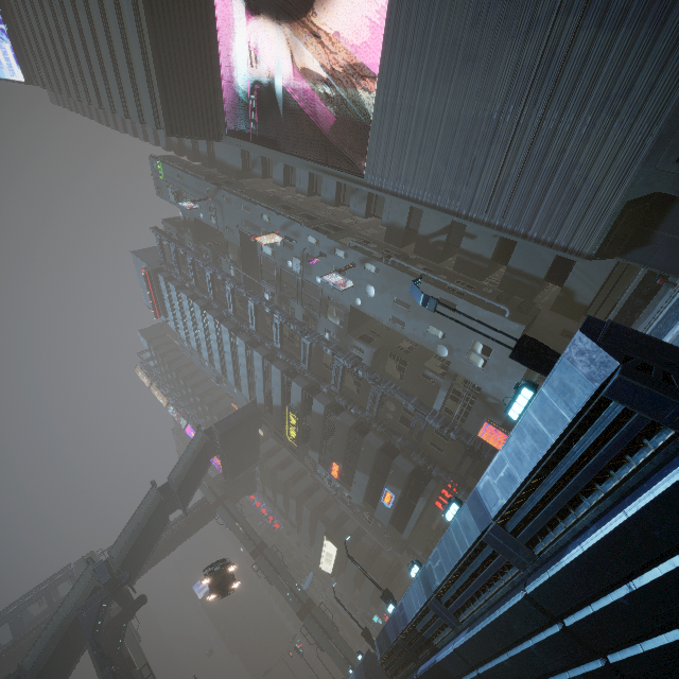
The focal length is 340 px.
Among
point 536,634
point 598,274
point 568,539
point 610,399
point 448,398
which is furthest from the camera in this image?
point 448,398

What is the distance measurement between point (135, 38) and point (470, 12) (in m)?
24.8

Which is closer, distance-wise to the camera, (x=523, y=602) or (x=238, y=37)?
(x=523, y=602)

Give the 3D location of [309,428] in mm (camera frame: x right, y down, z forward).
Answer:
(-3089, 9051, 34688)

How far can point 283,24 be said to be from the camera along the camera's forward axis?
37688mm

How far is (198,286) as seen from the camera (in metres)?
42.1

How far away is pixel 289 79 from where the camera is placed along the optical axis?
40312 mm

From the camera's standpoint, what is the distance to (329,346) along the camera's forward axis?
2820 centimetres

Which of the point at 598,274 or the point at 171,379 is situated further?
the point at 171,379

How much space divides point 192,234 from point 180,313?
11.1 metres

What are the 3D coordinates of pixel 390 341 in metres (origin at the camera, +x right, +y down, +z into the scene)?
(4.39, 0.14, 28.98)

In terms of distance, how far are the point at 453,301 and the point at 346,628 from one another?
251 feet

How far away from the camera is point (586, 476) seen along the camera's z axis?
688 cm

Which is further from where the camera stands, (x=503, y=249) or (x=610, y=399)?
(x=503, y=249)

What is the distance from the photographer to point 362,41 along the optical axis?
3559cm

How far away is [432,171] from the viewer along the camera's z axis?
17.1m

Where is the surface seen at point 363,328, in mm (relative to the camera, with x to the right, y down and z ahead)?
(2114, -986, 30062)

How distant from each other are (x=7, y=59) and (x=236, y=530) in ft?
222

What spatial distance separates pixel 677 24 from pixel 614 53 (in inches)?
59.0

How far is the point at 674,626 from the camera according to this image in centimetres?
659

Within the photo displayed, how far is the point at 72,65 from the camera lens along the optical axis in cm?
3403

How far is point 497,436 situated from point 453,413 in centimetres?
362

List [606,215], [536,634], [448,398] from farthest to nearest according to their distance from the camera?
[448,398], [606,215], [536,634]
